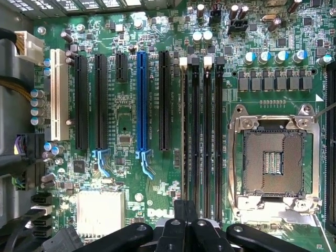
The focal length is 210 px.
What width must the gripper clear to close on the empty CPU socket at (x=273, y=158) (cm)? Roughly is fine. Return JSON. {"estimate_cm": 5}
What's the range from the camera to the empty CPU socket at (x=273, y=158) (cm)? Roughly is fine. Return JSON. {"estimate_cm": 18}
